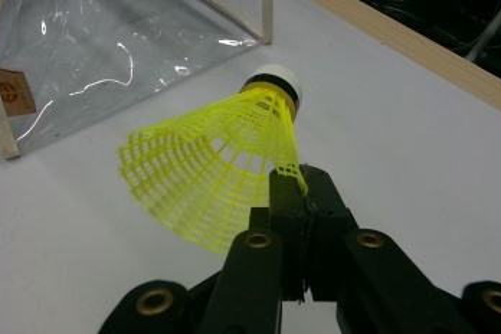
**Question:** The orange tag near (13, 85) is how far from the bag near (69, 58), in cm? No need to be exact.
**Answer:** 9

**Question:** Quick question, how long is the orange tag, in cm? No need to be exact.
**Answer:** 3

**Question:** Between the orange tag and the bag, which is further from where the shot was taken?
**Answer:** bag

